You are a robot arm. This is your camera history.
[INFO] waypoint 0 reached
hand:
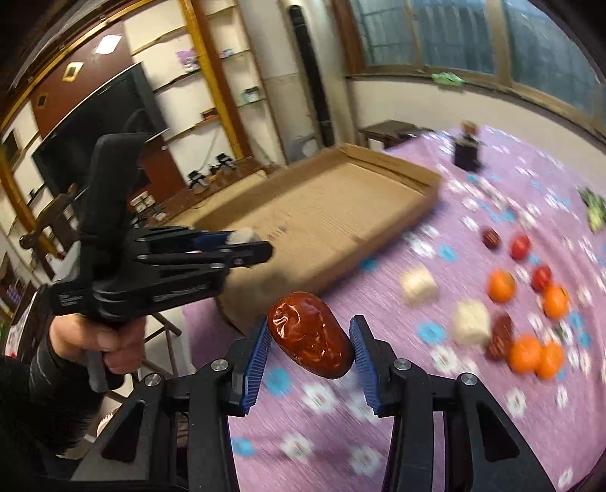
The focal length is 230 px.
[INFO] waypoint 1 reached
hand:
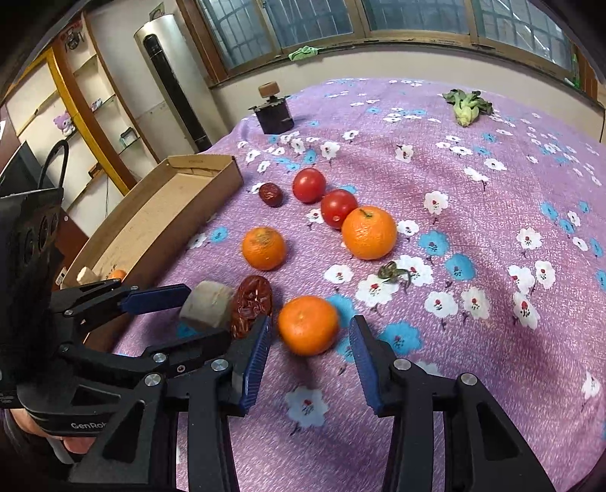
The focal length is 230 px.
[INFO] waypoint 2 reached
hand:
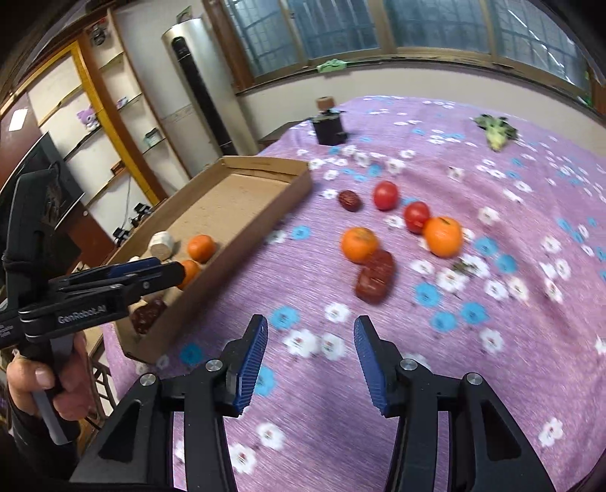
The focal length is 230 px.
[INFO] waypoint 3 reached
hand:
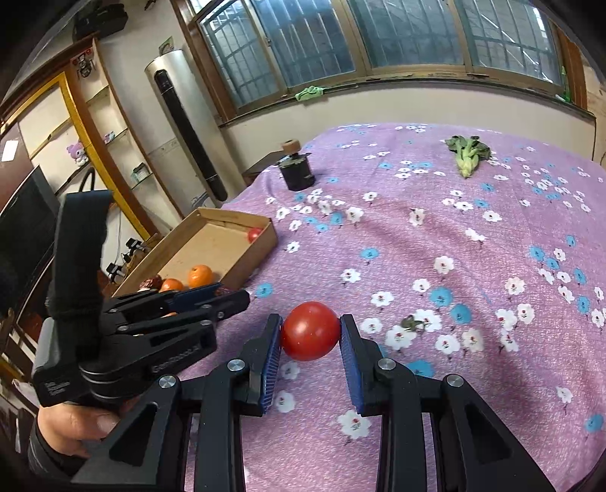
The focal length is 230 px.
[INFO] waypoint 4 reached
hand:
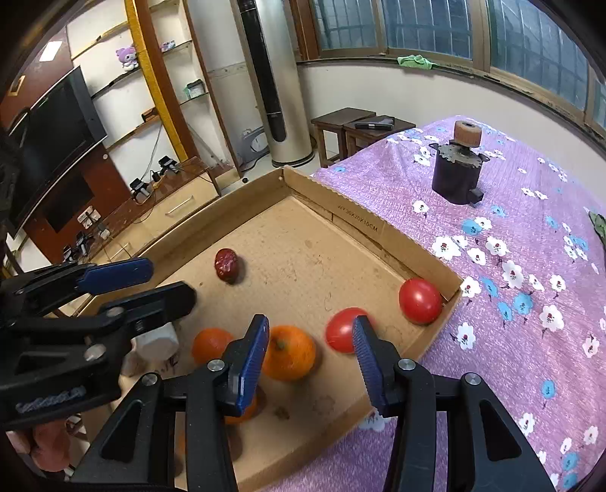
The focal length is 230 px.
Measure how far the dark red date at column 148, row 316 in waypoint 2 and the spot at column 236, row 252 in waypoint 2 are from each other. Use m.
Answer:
0.123 m
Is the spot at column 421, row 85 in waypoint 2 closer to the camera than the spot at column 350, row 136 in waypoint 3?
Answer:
No
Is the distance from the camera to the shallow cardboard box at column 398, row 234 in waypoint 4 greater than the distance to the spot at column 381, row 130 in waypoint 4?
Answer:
No
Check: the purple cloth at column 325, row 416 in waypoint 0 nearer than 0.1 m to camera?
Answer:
No
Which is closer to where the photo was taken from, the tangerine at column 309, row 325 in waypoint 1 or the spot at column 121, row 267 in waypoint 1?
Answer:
The tangerine at column 309, row 325 in waypoint 1
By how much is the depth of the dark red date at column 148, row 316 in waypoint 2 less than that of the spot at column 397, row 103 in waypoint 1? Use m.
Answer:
0.132 m
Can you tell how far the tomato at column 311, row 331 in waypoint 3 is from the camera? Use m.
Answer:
0.105 m
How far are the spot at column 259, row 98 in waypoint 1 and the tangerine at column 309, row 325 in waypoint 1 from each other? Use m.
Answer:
1.896 m
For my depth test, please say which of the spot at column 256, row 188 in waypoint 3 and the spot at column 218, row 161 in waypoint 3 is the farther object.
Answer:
The spot at column 218, row 161 in waypoint 3
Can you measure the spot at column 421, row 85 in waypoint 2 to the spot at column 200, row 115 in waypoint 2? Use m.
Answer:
1.648 m
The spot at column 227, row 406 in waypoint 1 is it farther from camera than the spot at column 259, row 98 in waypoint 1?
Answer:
No
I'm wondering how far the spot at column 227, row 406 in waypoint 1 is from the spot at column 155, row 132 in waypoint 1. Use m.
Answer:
2.258 m
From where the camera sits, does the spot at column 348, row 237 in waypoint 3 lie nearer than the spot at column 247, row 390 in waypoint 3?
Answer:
No
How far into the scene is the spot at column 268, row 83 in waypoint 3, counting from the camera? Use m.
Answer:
1.496 m
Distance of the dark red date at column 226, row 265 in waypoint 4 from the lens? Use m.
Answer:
0.182 m
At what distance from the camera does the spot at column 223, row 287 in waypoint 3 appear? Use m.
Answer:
0.199 m
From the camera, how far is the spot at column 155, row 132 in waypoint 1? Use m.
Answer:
1.478 m
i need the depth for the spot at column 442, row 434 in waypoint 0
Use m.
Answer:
0.114 m
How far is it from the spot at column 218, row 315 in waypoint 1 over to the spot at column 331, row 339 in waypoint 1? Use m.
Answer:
0.070 m
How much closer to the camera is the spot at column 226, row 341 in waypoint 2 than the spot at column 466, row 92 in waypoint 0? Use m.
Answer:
0.670 m
